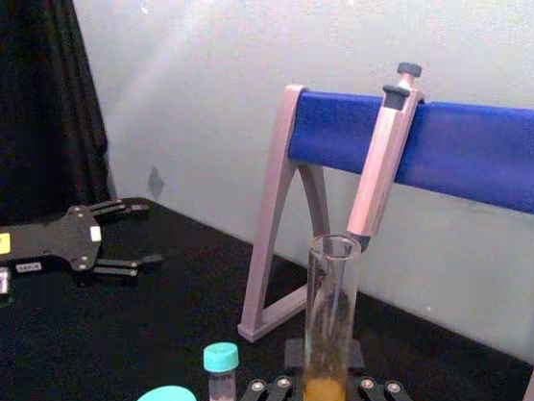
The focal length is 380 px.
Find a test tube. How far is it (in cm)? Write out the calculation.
Position in the image: (319, 388)
Edge pixels: (306, 329), (352, 333)
Size in the image = sqrt((352 - 306)^2 + (333 - 329)^2) = 46 px
Actual size: about 1.6 cm
Distance from the camera = focal length * actual size / size in the image = 380 * 1.6 / 46 = 13.2 cm
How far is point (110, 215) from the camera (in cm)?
39.8
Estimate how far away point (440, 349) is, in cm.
42.6
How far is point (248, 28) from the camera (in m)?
0.527
